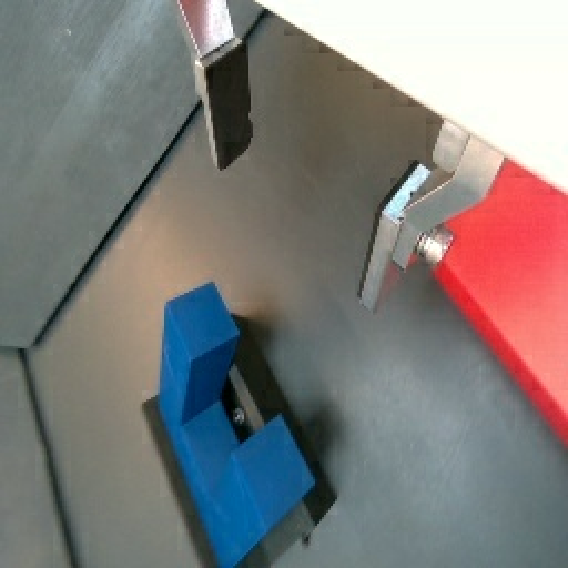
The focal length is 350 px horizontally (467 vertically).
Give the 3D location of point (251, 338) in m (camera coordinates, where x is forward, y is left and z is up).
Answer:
(0.263, 0.020, -0.031)

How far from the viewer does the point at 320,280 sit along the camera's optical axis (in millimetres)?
252

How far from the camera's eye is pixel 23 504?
1.039ft

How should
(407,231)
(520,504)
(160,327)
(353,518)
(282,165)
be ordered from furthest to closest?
(160,327), (282,165), (353,518), (520,504), (407,231)

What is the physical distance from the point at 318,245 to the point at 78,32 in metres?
0.24

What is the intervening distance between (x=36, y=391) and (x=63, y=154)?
19.2 centimetres

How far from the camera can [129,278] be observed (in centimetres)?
33.0

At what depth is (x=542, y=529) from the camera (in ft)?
0.60

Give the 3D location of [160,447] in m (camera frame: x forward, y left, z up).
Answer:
(0.246, 0.084, -0.088)

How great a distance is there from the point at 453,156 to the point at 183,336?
139 mm

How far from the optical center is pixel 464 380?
207 mm

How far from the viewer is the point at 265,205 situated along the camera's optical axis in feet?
0.92

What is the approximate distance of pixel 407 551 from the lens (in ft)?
0.68

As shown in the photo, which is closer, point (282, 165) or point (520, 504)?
point (520, 504)

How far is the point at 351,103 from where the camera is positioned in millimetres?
259

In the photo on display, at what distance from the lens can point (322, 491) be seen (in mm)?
216

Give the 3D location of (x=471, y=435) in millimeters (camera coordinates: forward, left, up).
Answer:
(202, -114, -67)

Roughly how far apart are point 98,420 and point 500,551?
32.1 cm

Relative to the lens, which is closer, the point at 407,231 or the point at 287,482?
the point at 407,231

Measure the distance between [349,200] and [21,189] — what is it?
0.30 metres

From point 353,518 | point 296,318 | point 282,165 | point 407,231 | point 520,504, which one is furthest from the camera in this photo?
point 282,165

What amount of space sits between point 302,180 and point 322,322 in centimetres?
8.4
